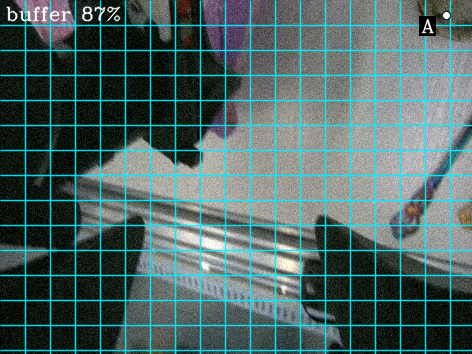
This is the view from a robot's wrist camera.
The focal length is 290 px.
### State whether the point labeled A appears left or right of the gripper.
right

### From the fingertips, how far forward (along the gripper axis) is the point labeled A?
15.0 centimetres

